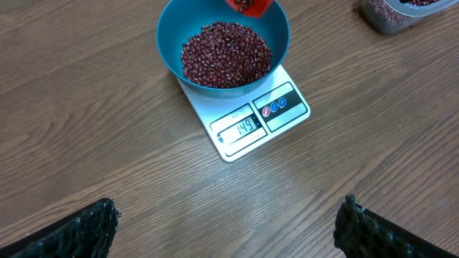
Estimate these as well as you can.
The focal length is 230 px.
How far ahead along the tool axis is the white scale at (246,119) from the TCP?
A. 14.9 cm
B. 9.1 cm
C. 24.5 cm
C. 24.5 cm
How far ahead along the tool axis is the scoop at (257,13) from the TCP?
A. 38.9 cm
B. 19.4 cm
B. 19.4 cm
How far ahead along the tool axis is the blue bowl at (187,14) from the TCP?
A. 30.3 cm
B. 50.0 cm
A. 30.3 cm
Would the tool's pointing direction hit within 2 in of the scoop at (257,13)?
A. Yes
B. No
B. No
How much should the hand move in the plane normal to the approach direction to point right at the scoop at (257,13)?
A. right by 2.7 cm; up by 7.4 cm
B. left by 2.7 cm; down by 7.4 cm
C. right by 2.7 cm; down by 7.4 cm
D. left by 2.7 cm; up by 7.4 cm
A. right by 2.7 cm; up by 7.4 cm
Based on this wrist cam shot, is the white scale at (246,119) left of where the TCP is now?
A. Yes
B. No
B. No
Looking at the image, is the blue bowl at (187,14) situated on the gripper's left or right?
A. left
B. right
A. left
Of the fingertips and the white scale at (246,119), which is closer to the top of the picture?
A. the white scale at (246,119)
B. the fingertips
A. the white scale at (246,119)
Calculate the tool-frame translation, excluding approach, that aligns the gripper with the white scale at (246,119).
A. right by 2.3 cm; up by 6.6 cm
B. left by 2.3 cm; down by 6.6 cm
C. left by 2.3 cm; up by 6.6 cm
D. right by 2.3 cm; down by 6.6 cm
D. right by 2.3 cm; down by 6.6 cm
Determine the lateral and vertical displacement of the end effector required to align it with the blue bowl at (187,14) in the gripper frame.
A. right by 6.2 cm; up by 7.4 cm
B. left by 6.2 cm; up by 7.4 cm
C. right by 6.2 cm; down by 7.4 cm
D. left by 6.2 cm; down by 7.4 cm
B. left by 6.2 cm; up by 7.4 cm
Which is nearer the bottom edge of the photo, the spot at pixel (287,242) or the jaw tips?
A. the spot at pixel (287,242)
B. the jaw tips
A. the spot at pixel (287,242)
